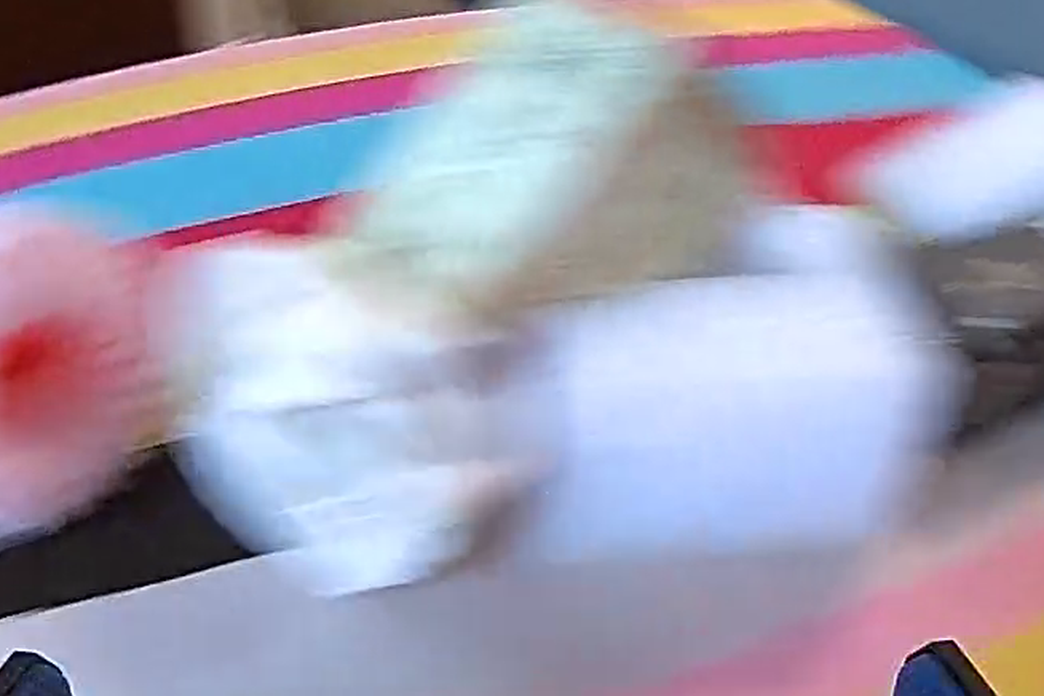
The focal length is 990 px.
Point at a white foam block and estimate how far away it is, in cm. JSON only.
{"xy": [714, 409], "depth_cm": 18.4}
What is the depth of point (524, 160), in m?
0.19
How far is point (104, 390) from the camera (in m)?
0.21
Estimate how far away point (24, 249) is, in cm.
18.7
